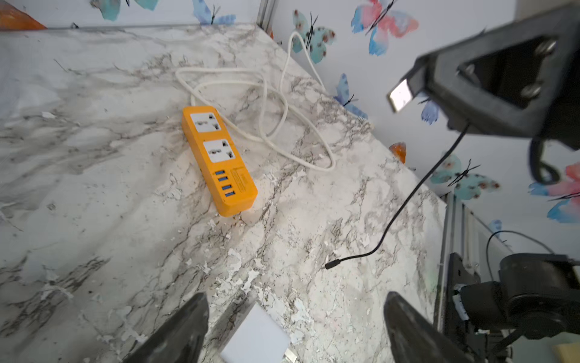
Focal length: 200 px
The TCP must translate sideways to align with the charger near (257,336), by 3.4 centimetres to the left.
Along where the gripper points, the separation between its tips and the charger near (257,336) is 5.1 centimetres.
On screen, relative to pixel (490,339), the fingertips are higher.
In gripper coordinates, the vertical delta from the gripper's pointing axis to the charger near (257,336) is 12.2 centimetres down.
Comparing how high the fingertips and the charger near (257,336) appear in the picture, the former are higher.
